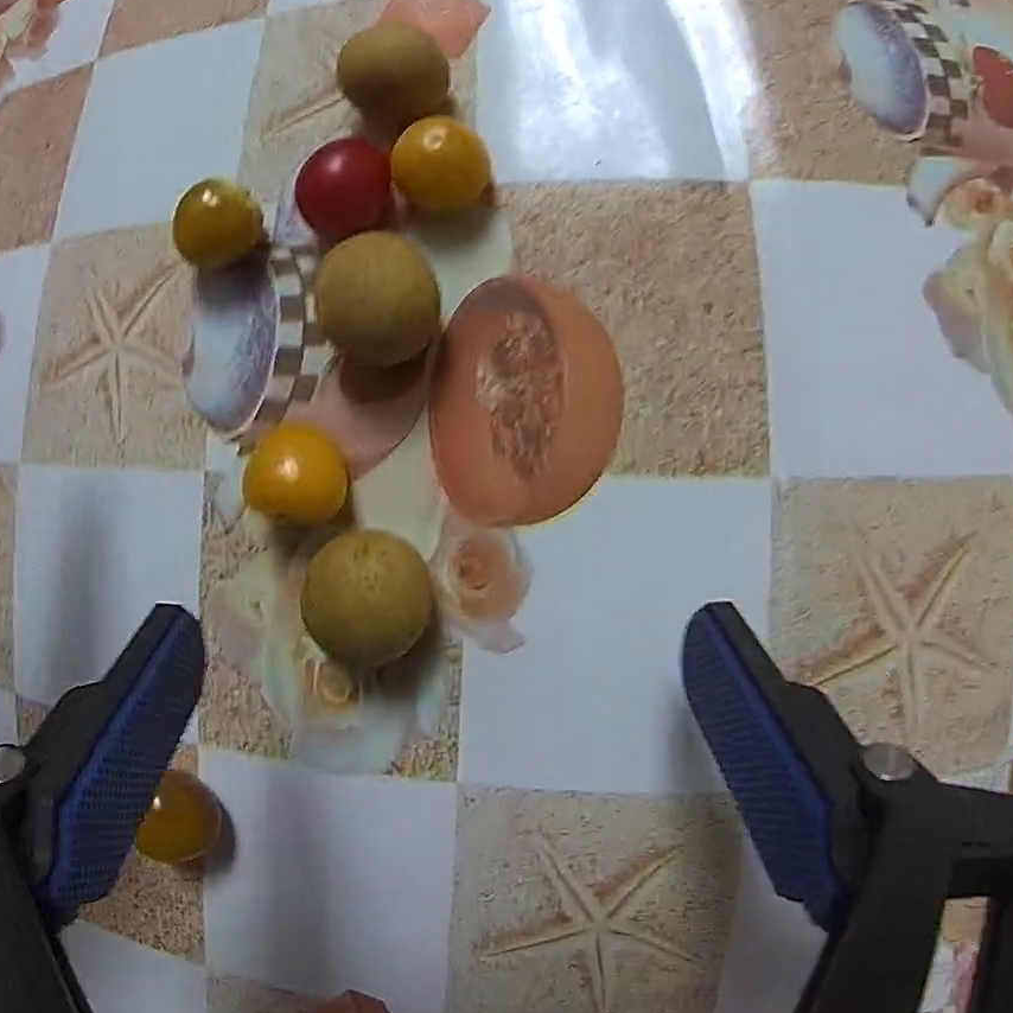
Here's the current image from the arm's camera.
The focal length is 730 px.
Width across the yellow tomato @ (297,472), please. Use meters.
My estimate is 0.021m.

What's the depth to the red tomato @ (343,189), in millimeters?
151mm, roughly.

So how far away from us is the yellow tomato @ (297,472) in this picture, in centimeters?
It's 14.5cm away.

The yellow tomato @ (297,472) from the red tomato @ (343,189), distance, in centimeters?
Somewhere around 6.1cm.

